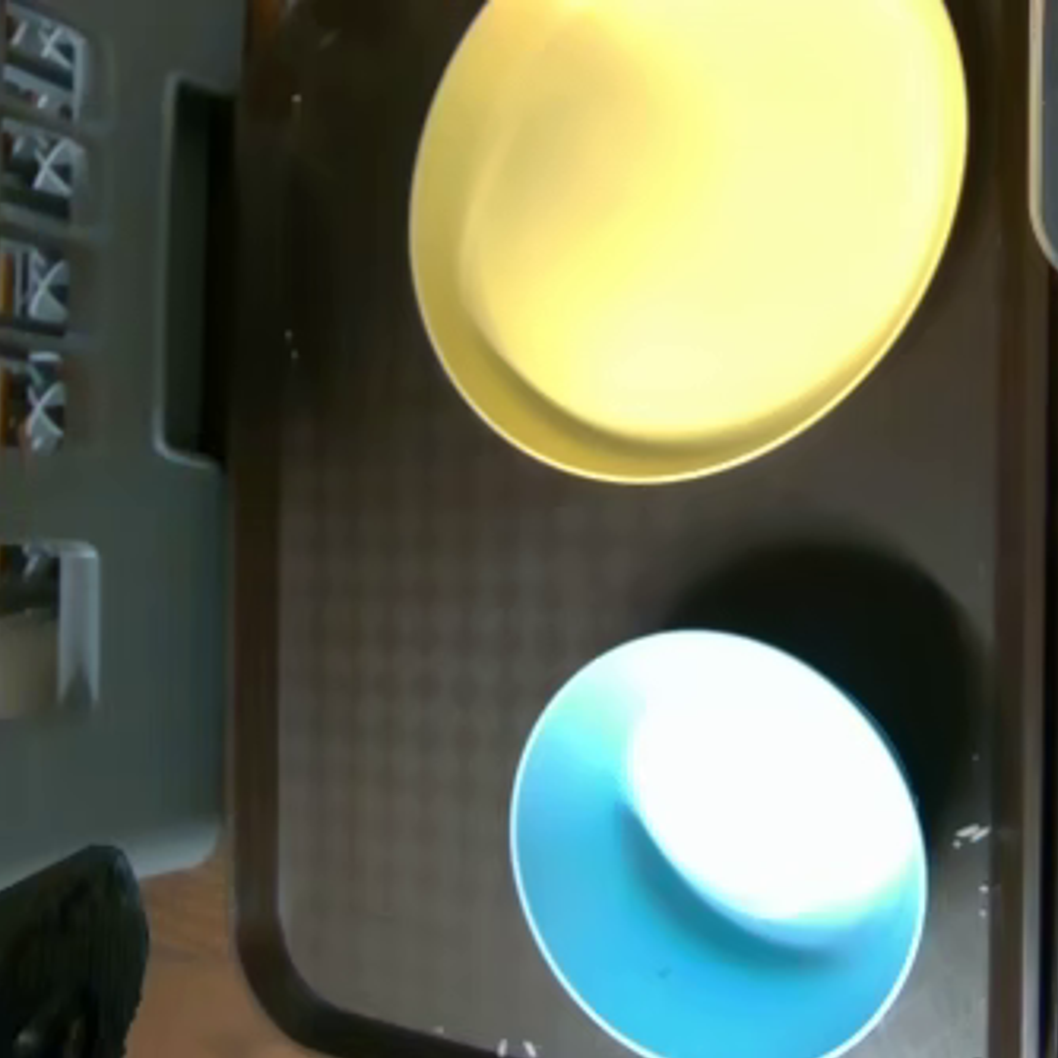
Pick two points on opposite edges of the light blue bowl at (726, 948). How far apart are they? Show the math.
True size ~ 11.7 cm
Edge pixels: (514, 856), (923, 856)
Size in the image = 923 - 514 = 409 px
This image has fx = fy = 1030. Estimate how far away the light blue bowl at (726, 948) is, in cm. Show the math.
Depth = focal length * true size / size in the image = 1030 * 11.7 / 409 = 29.5 cm
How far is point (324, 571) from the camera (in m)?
0.40
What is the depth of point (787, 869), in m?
0.31
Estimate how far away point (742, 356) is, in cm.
31.8
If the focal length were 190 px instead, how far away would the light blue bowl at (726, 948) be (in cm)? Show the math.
Depth = focal length * true size / size in the image = 190 * 11.7 / 409 = 5.4 cm
